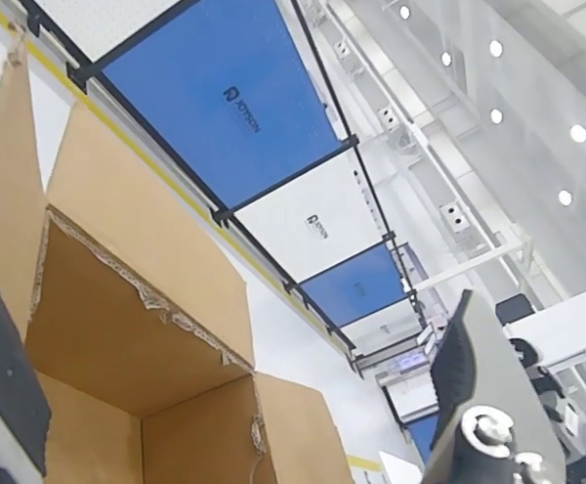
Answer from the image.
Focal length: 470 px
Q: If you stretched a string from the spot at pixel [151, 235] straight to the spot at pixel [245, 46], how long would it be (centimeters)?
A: Around 231.7 centimeters.
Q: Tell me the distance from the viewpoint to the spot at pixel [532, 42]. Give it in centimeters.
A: 633.4 centimeters.
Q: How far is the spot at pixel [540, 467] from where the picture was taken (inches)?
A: Approximately 3.3 inches.
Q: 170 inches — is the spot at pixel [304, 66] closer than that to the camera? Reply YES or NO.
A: YES
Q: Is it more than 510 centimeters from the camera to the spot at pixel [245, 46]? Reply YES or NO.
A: NO
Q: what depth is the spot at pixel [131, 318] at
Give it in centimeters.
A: Approximately 39.1 centimeters.
